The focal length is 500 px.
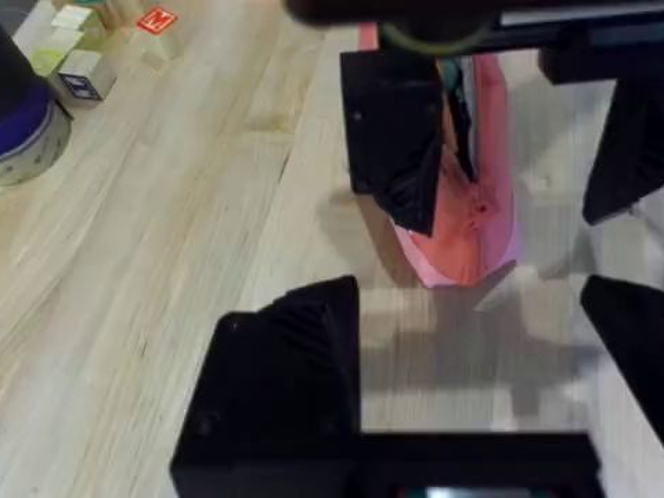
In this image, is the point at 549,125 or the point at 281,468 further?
the point at 549,125

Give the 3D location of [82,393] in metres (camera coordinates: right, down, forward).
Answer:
(-0.166, 0.096, 0.344)

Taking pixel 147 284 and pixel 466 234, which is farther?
pixel 147 284

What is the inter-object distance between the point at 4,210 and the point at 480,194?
1.234 ft

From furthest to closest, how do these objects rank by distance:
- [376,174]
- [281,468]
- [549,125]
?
1. [549,125]
2. [376,174]
3. [281,468]

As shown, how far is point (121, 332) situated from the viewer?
1.187ft

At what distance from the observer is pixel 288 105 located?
44.8cm

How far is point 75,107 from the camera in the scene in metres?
0.47

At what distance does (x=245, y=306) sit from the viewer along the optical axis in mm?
362

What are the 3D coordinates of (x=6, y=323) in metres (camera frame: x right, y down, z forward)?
(-0.234, 0.053, 0.374)

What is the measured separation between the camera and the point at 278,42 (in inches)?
19.20

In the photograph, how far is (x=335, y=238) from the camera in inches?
15.00

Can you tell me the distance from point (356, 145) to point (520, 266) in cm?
19.8

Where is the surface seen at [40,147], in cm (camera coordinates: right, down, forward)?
(-23.9, -8.3, 42.8)

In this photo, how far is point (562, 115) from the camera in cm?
41.6

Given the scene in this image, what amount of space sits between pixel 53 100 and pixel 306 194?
236 millimetres

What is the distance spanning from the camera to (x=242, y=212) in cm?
40.0

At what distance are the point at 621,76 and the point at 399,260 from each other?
20.3 centimetres

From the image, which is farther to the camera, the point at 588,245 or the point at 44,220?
the point at 44,220

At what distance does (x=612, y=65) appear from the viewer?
18.5 centimetres

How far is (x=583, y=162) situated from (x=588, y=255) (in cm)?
8.4

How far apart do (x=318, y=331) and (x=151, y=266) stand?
0.28 m

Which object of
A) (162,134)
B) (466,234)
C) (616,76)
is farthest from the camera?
(162,134)
